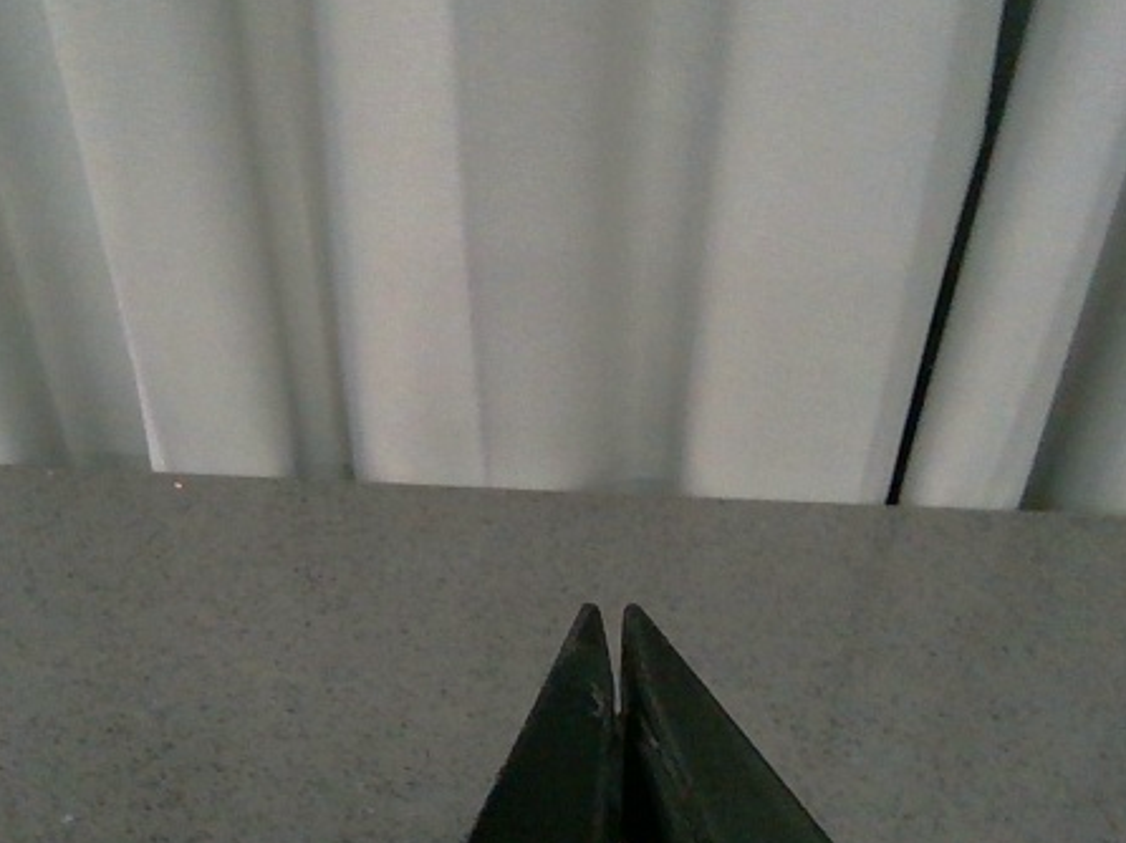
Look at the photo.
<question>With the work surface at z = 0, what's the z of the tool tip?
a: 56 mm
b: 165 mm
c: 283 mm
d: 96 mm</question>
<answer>c</answer>
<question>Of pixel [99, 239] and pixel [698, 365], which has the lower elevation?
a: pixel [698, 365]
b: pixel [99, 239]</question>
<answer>a</answer>
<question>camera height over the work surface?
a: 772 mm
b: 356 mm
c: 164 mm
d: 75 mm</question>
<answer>b</answer>
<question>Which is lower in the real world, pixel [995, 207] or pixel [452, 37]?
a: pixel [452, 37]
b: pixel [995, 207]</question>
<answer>b</answer>
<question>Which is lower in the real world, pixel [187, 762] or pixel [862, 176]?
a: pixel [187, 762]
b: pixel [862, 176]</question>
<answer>a</answer>
